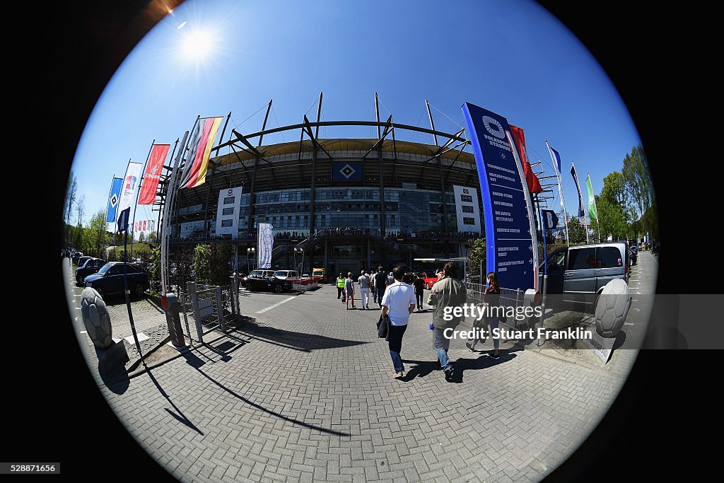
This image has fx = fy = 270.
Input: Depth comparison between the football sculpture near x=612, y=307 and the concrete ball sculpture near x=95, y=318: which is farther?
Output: the football sculpture
